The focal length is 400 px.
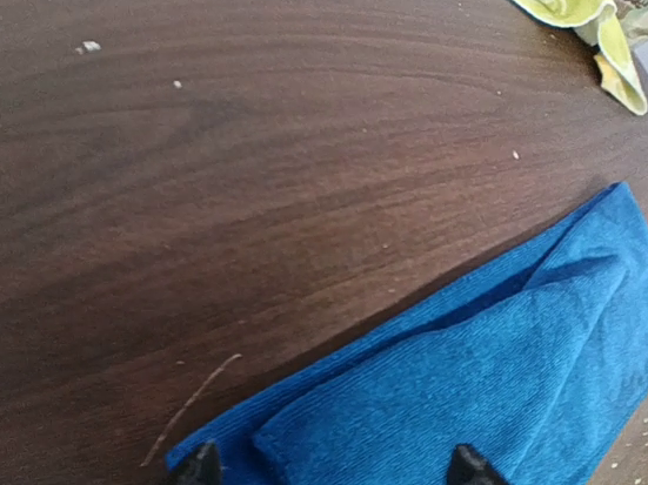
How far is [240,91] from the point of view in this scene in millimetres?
177

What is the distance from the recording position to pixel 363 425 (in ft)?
0.430

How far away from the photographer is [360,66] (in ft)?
0.684

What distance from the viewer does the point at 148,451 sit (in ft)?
0.376

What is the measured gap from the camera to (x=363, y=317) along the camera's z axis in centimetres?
15.8

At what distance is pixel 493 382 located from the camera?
144 mm

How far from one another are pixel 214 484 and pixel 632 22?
2.159 feet

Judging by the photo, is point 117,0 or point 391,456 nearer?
point 391,456

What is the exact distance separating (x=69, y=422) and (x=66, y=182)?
92 millimetres

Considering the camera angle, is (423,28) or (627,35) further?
(627,35)

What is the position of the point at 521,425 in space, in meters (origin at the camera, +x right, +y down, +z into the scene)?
(0.082, 0.075, 0.138)

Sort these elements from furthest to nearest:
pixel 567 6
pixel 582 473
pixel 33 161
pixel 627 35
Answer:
1. pixel 627 35
2. pixel 567 6
3. pixel 582 473
4. pixel 33 161

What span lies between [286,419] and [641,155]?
428 millimetres

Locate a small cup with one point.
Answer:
[647,4]

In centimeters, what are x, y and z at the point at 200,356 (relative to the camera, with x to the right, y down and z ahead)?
(-4.4, 4.0, 13.2)

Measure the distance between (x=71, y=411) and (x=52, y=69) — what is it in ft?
0.506

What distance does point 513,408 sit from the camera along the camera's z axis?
14.1 cm

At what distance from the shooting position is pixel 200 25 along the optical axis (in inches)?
7.26
